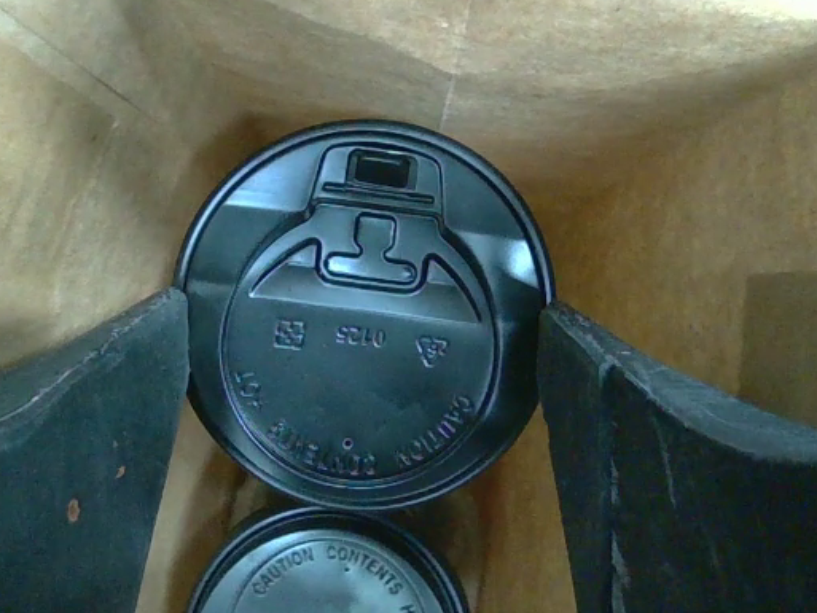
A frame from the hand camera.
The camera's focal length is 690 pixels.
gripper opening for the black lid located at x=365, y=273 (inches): 2.9
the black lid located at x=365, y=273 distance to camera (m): 0.139
